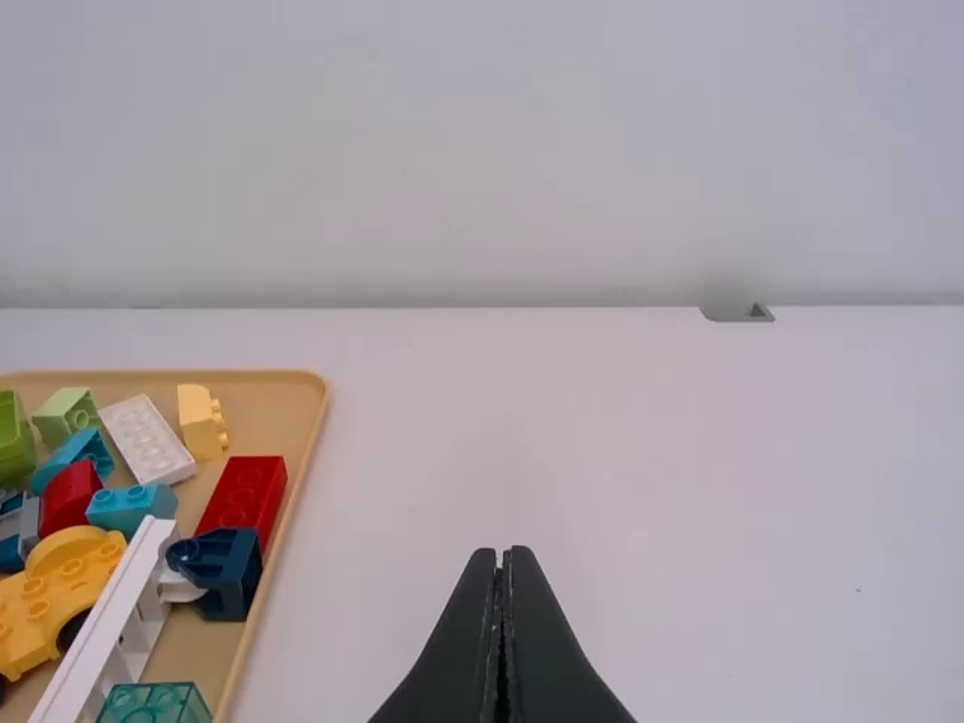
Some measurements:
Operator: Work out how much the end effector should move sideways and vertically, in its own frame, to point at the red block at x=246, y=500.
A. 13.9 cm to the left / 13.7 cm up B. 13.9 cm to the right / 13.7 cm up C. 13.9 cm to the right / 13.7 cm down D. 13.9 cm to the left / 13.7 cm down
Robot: D
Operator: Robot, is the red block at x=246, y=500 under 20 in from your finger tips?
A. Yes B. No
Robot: A
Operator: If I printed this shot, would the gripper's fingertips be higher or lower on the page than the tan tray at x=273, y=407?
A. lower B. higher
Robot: A
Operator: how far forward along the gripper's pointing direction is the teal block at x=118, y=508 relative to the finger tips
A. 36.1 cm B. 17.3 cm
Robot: B
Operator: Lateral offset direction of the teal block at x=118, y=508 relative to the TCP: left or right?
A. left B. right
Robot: A
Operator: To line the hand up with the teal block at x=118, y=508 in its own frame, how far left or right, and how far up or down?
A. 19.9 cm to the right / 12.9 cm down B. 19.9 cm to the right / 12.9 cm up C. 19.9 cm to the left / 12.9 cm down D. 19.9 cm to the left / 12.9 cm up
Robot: C
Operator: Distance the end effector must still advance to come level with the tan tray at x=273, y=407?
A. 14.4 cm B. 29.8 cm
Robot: B
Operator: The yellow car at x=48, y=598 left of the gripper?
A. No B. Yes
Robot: B
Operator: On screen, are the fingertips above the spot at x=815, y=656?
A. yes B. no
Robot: A
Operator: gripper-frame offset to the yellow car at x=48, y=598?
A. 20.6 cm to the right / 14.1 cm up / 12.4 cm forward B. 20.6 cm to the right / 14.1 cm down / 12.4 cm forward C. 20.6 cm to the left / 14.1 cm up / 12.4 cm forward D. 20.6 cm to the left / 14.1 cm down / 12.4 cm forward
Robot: D
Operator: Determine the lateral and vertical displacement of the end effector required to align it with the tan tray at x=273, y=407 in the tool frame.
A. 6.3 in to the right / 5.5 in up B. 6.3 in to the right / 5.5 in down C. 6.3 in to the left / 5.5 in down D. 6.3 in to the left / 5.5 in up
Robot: C
